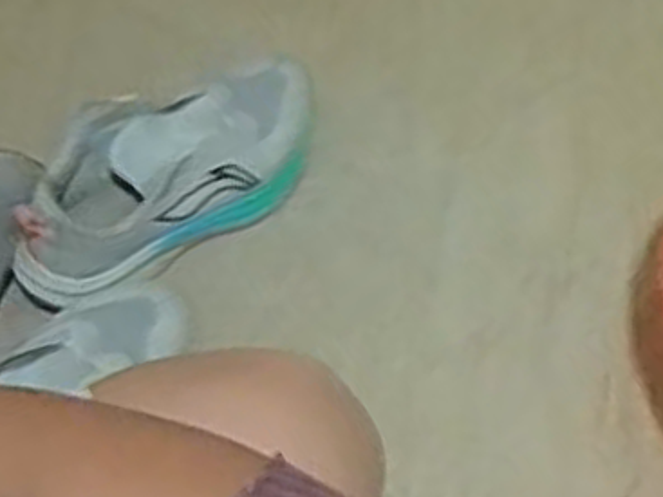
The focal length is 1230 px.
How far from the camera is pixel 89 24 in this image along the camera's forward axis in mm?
1085

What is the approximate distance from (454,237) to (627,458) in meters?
0.214

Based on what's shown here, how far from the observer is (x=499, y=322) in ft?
3.117

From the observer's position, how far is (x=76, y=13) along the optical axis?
1.085 m

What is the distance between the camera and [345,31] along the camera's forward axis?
1102 mm

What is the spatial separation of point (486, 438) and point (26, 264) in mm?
365

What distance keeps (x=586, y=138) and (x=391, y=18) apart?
21.8 centimetres

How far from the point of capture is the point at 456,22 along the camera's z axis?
43.85 inches

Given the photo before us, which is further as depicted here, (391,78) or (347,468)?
(391,78)

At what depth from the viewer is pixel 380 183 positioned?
1009mm

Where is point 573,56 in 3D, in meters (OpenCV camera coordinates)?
(0.210, -0.166, 1.070)

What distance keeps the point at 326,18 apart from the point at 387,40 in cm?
6.0

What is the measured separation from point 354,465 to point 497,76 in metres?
0.662

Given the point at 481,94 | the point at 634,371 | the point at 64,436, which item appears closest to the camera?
the point at 64,436

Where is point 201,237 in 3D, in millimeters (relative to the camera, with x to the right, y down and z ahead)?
(-102, -8, 956)

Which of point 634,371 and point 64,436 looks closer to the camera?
point 64,436

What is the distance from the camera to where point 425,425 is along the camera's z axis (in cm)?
92.3

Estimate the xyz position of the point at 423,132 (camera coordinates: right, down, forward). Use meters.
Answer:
(0.078, -0.098, 1.037)

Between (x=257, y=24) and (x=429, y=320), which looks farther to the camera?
(x=257, y=24)

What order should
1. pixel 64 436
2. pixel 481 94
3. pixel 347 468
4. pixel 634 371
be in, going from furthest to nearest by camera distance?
pixel 481 94
pixel 634 371
pixel 347 468
pixel 64 436

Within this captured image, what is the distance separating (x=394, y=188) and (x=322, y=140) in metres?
0.077

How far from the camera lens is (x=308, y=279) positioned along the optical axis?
37.66 inches

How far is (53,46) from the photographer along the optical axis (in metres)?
1.069
